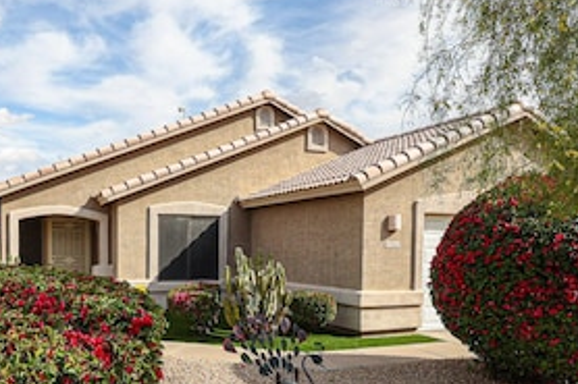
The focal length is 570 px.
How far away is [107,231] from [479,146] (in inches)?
448

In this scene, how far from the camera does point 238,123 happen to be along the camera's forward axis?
17802 mm

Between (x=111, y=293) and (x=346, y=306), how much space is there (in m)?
8.50

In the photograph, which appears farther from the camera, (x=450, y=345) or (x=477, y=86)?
(x=450, y=345)

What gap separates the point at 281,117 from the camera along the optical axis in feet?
61.3

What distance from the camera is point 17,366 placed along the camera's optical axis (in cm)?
230

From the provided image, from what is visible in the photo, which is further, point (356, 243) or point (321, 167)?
point (321, 167)

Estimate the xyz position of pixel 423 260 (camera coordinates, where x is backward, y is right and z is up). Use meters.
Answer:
(-12.48, 2.72, -1.52)

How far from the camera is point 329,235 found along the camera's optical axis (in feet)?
41.4

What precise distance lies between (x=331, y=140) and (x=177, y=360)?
9.72m

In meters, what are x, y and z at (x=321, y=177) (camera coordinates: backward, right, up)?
(-14.11, 0.67, 0.28)

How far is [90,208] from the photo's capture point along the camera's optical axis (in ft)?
48.6

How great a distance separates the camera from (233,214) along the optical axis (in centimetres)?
1518

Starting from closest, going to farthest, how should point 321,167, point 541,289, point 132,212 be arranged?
1. point 541,289
2. point 132,212
3. point 321,167

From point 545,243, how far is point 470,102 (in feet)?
10.3

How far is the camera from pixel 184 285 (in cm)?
1327

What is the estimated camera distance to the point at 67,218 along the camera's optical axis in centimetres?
1590

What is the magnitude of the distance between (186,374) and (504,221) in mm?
4863

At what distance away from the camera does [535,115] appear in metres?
4.83

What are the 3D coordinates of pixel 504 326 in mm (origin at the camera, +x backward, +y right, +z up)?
(-7409, 2602, -1721)

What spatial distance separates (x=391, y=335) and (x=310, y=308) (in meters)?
1.81

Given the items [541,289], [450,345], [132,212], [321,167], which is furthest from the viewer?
[321,167]
